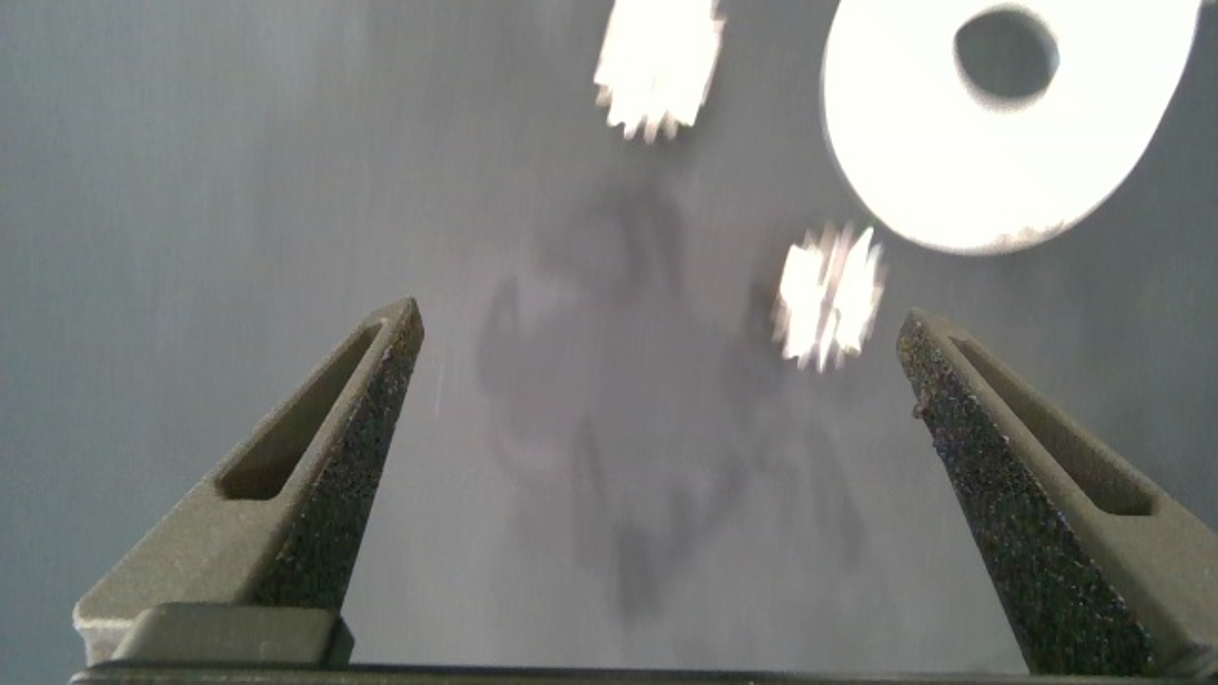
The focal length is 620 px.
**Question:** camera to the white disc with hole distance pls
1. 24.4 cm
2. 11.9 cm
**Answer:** 1

